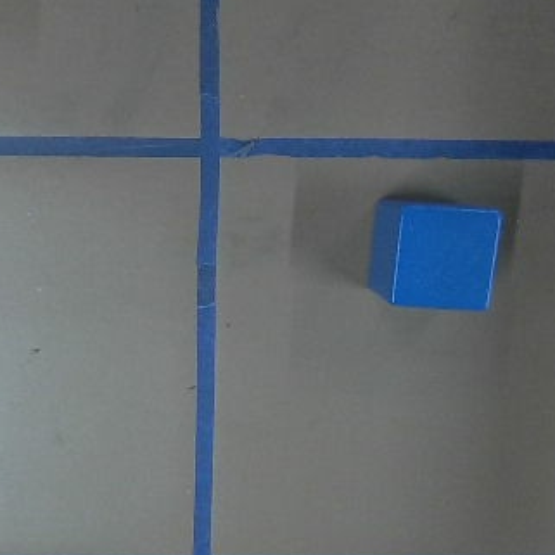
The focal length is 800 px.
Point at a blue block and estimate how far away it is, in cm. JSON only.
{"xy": [438, 251], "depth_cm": 38.8}
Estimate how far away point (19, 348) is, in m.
0.45
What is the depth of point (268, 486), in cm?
46.6
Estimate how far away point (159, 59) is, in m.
0.41
